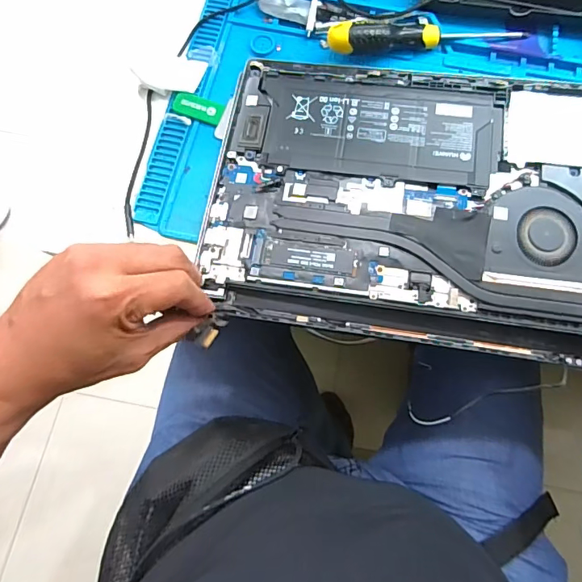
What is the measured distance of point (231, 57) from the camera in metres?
0.419

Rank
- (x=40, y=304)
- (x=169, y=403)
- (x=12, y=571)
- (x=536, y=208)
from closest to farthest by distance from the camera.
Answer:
1. (x=40, y=304)
2. (x=536, y=208)
3. (x=169, y=403)
4. (x=12, y=571)

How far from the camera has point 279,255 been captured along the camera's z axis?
0.364m

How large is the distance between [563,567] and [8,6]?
1.970 m

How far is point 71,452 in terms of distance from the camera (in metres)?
1.135

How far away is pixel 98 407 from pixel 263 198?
93.4 cm

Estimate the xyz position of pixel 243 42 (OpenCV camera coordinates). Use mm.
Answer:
(-46, -247, 420)

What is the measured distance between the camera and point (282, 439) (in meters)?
0.477

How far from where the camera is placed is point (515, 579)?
1.480ft

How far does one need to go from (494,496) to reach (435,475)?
59 mm

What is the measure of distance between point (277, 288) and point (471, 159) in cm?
19.2

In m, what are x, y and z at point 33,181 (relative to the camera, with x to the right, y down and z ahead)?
(-0.682, -0.305, 1.245)

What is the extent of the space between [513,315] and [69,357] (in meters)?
0.301

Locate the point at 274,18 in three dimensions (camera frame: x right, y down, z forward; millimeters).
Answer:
(-16, -275, 423)

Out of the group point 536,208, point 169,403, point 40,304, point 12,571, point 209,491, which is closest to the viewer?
point 40,304

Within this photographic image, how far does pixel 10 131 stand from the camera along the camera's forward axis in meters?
1.564

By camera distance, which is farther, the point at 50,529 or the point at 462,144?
the point at 50,529

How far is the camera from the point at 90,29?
1674mm

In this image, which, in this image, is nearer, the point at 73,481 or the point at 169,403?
the point at 169,403

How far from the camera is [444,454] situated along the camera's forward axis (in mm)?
496

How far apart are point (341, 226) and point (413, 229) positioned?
5.8 cm

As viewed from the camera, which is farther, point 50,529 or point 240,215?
point 50,529

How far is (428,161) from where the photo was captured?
1.181 feet
